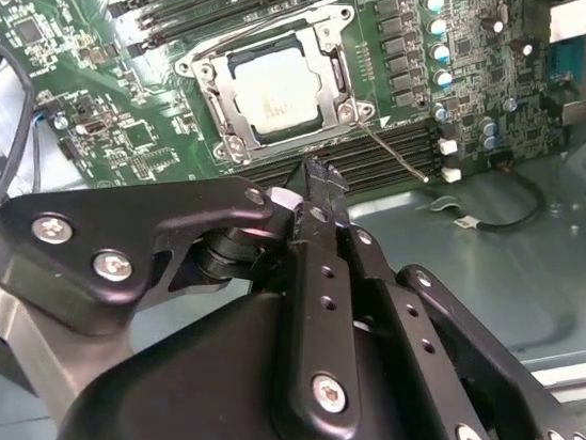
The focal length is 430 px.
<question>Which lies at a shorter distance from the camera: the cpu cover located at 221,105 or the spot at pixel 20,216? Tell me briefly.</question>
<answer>Closer: the spot at pixel 20,216</answer>
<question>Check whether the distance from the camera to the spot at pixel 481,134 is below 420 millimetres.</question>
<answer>Yes</answer>
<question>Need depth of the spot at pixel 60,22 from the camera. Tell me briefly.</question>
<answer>It's 223 millimetres away.</answer>
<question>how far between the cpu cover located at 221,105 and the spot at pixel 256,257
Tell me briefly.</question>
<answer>Roughly 156 millimetres.</answer>
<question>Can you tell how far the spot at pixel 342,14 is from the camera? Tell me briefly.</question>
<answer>222 millimetres or so.</answer>
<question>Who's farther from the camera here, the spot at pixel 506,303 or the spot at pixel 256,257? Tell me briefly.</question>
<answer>The spot at pixel 506,303, by depth.</answer>
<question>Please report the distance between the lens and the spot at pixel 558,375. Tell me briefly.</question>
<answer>I'd say 155 millimetres.</answer>
